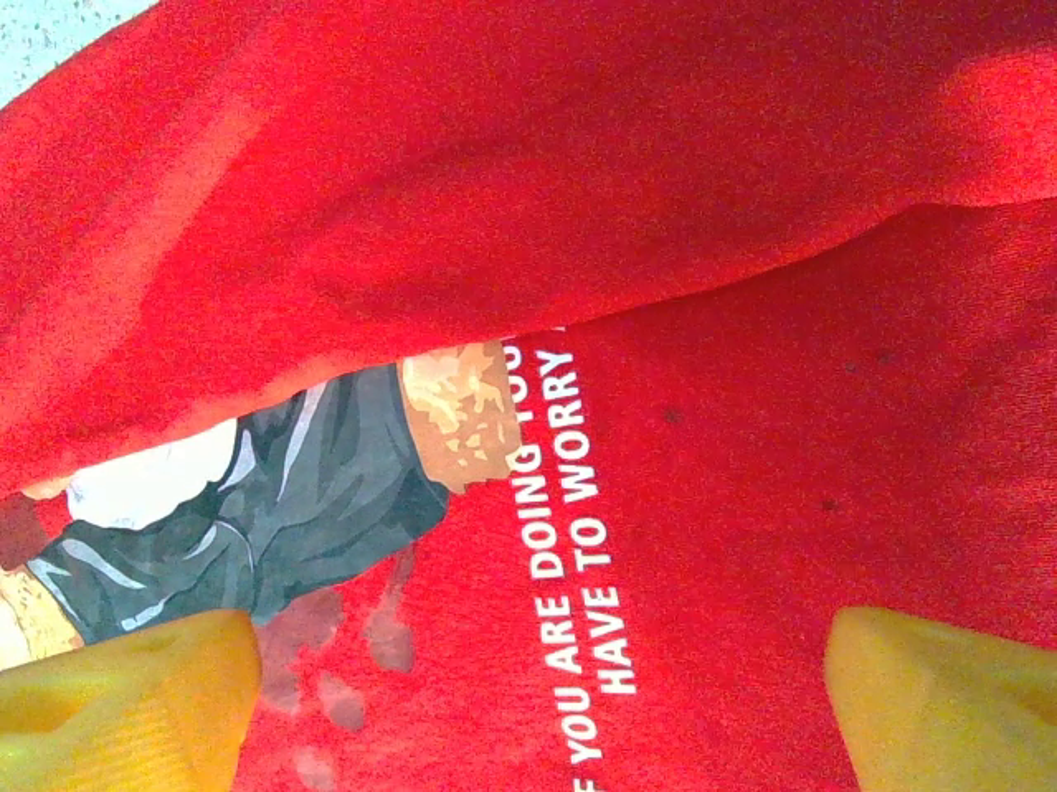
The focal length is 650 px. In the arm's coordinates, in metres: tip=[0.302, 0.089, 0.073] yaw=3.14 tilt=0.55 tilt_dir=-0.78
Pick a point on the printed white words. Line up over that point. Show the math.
Printed white words: pixel (578, 545)
Spot straight below the gripper: (647, 531)
Error right in the picture ≈ -0.017 m
Error up in the picture ≈ -0.005 m
Picture right, in the arm's axes = (cos(yaw), sin(yaw)) = (cos(3.14), sin(3.14)) = (-1.000, 0.002)
Picture up, in the arm's axes = (-sin(yaw), cos(yaw)) = (-0.002, -1.000)
Move = error right × picture right + error up × picture up = -0.017 × (-1.000, 0.002) + (-0.005) × (-0.002, -1.000) = (0.017, 0.005) m
Goal = tip + move = (0.302, 0.089) + (0.017, 0.005) = (0.319, 0.094) m
Length of the move = √(0.017² + 0.005²) = 0.018 m
Lined up before the move (within 0.02 m)? 0.018 < 0.02, so yes
